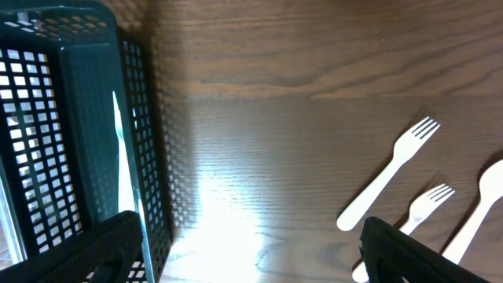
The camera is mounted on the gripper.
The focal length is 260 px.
[request] Moving forward 400 mm along where it's aimed, does the hand stay short of the spoon? Answer yes or no.
[reply] no
[request] how far sideways is the spoon from the tool tip
[reply] right by 276 mm
[request] What distance along the pointing axis separates the jaws from the black basket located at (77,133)?
[reply] about 206 mm
[request] The gripper must shift which way to line up with the black basket, left or right?
[reply] left
